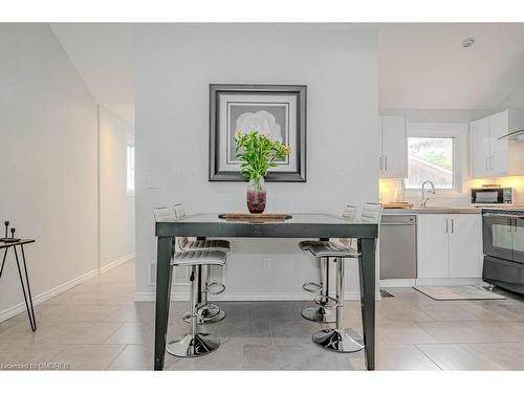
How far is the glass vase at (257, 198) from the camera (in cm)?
280.1
